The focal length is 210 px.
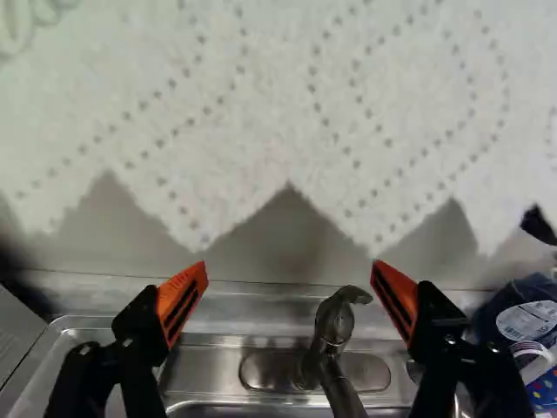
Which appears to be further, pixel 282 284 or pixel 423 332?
pixel 282 284

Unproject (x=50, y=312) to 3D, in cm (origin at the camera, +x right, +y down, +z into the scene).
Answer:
(-45.7, 18.2, 38.5)

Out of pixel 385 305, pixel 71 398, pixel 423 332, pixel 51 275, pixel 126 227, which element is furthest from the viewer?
pixel 51 275

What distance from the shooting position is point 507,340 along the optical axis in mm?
347

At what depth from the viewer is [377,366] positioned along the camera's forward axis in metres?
0.37

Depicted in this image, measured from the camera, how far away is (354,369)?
0.36 meters

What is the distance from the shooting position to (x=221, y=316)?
0.40 metres

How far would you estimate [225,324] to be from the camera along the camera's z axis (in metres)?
0.41

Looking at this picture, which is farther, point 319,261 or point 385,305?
point 319,261

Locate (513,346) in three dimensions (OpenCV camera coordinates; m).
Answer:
(0.365, 0.208, 0.323)

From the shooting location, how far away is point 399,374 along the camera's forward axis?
14.58 inches

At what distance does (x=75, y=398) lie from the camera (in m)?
0.08

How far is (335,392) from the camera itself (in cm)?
21.0

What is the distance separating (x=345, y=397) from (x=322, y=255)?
0.18 m

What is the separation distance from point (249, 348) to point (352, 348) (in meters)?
0.19

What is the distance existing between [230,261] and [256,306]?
105mm

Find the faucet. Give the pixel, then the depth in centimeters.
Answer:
(333, 324), 24.9 centimeters

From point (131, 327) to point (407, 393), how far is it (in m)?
0.44
